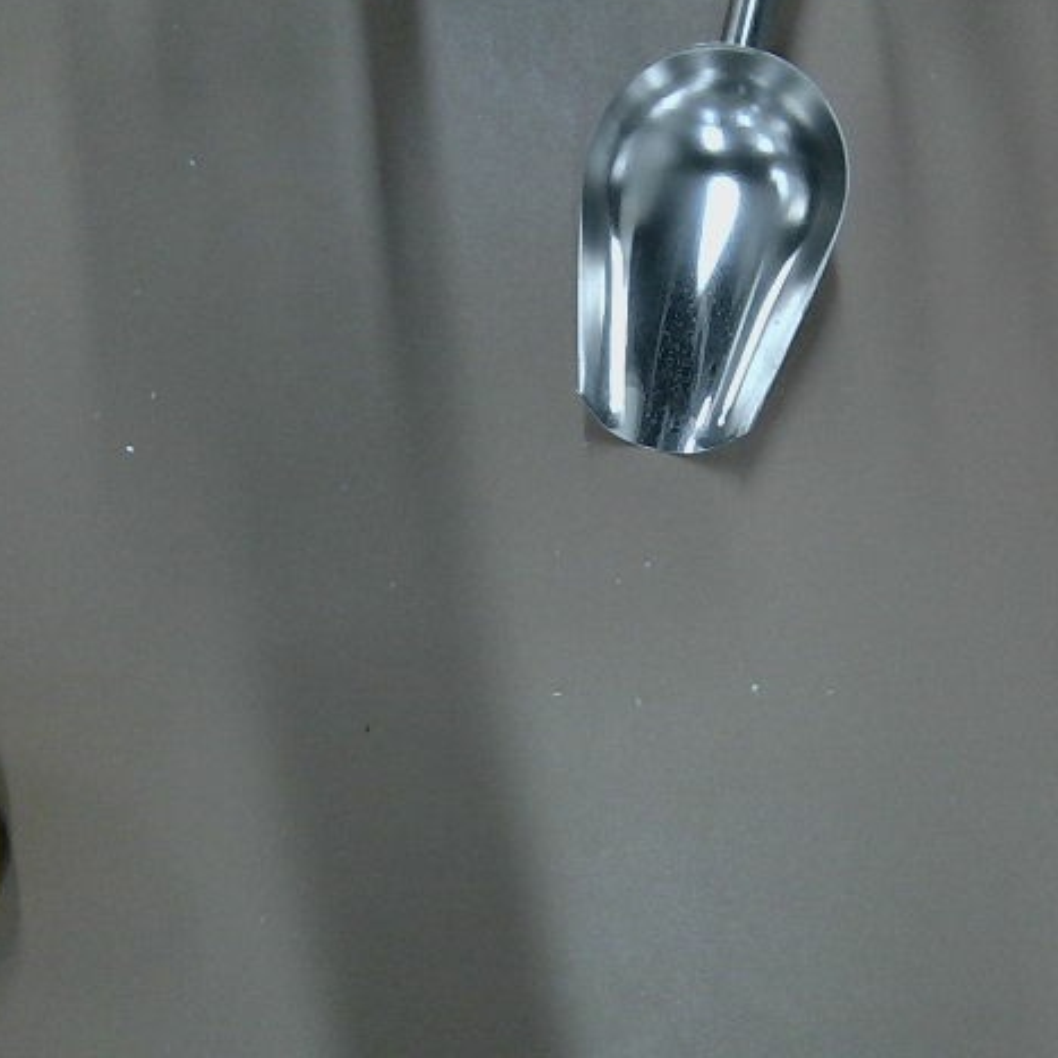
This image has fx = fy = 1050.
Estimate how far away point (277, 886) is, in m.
0.418
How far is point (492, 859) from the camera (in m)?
0.417
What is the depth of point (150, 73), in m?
0.428
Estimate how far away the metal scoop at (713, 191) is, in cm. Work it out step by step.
True span ≈ 15.0 cm
Endpoints: (706, 450), (718, 43)
Span in pixels = √((718 − 706)² + (450 − 43)²) = 407 px
Distance = focal length × true span ÷ span in pixels = 1050 × 15.0 ÷ 407 = 38.7 cm
